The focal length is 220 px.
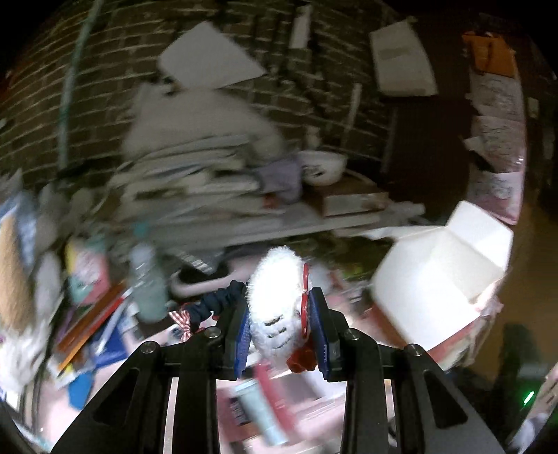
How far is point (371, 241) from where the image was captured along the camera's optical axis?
449 millimetres

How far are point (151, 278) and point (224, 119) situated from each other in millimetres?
352

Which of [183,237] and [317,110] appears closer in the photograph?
[183,237]

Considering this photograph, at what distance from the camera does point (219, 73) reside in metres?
0.46

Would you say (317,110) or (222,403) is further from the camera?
(317,110)

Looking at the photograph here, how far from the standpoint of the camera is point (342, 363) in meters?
0.07

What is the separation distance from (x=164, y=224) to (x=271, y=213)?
18.2 cm

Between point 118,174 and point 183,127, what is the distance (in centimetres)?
15.8

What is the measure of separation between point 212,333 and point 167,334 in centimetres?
20.8

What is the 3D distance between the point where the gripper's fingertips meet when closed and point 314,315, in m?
0.04

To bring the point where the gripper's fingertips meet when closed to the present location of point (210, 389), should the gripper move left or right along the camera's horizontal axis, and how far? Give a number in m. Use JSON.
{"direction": "left", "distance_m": 0.020}

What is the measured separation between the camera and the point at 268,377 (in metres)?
0.19

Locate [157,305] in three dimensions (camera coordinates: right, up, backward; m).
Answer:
(-0.152, -0.085, -0.229)

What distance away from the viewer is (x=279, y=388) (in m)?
0.19

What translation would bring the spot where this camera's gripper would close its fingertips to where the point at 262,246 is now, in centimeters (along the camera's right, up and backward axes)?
(-2.9, 2.0, -24.9)

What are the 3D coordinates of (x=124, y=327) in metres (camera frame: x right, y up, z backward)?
(-0.203, -0.117, -0.210)

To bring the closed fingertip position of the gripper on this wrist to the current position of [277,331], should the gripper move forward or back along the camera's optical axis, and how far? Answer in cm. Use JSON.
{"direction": "back", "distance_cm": 3.8}

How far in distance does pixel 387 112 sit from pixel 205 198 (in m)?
0.82

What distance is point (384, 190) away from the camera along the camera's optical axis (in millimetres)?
430

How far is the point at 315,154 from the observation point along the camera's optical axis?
1.318ft

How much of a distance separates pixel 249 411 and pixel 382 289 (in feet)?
0.66

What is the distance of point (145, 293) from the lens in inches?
8.35

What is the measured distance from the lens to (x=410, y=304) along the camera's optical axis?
0.634ft

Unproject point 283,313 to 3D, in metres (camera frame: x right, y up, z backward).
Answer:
(0.002, -0.034, -0.094)

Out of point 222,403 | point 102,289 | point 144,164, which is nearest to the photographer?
point 222,403

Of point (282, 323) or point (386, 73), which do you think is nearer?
point (282, 323)

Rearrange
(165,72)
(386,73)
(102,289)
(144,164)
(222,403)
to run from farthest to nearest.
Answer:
(386,73), (165,72), (144,164), (102,289), (222,403)
